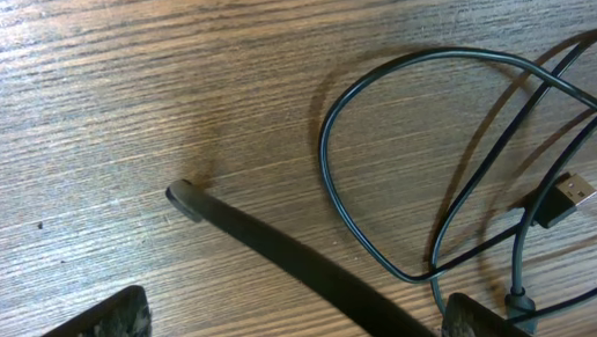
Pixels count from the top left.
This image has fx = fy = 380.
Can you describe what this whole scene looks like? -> The camera looks down on a brown wood-grain surface with a loosely looped black cable on the right, including a USB connector. A dark, rod-like object reaches in from the bottom edge, and dark shapes, probably parts of the gripper, show at the lower corners.
From the camera, how far is the USB plug at (561, 198)? I need it in inches. -> Depth: 6.8 inches.
For this image, is the spot at pixel (204, 95) less than 10 inches away from the camera? (yes/no) -> Yes.
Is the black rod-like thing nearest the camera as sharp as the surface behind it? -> No, it looks blurrier.
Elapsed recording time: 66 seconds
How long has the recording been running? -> It has been running for 66 seconds.
If I'm looking through this camera, how far away is the spot at pixel (28, 109)? I need it in inches. -> It's 4.5 inches away.
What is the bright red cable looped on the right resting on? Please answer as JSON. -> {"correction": "the cable is black, not bright red", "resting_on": "a brown wood-grain surface"}
